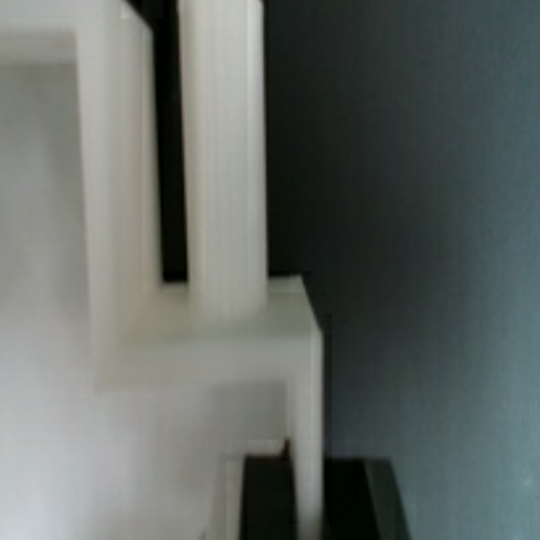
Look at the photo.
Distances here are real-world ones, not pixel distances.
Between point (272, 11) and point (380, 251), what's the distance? 38 millimetres
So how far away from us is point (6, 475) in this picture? 77 millimetres
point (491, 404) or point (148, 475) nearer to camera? point (148, 475)
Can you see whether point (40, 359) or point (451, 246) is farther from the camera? point (451, 246)
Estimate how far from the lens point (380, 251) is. 95 millimetres
